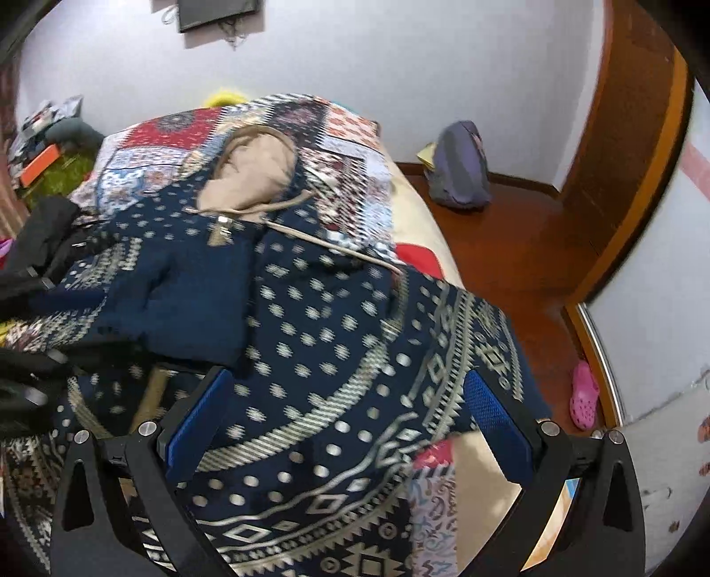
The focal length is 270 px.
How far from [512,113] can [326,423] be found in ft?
5.62

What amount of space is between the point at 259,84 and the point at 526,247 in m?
1.50

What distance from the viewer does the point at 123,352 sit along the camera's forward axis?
0.18 meters

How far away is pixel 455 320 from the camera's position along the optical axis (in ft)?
0.82

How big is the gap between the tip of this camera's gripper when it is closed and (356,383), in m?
0.08

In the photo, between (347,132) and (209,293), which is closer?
(209,293)

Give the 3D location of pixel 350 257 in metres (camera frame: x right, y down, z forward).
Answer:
(0.003, -0.036, 0.264)

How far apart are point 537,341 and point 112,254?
3.692 feet

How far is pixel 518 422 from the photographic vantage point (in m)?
0.07

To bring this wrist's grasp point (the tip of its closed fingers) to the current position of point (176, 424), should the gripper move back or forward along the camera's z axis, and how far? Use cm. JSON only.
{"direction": "back", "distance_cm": 6.0}

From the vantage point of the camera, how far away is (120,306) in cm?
20.1

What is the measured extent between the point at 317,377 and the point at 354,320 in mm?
57

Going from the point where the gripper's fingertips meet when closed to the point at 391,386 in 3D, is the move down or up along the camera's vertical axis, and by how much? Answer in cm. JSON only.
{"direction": "down", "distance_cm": 3.2}

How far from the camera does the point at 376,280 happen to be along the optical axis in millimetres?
246

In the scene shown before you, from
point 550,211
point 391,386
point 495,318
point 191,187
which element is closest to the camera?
point 391,386

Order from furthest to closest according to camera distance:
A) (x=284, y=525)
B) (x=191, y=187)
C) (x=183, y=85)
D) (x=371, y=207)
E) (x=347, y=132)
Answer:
(x=183, y=85)
(x=347, y=132)
(x=371, y=207)
(x=191, y=187)
(x=284, y=525)

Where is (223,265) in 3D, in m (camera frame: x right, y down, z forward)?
(-0.124, -0.029, 0.257)

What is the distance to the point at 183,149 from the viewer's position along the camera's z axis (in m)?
0.48

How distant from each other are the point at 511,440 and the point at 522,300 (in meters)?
1.05

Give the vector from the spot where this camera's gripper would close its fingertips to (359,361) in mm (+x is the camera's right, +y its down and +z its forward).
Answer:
(9, 16, 82)

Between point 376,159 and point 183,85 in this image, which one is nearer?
point 376,159

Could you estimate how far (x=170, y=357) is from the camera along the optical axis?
0.19 metres

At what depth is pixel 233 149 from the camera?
0.40 m

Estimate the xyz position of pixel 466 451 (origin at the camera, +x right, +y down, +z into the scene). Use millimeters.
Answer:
(91, 119, 169)

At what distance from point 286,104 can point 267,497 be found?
72.5cm

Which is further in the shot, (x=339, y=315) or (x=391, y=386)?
(x=339, y=315)

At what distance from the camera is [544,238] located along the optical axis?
1.16 meters
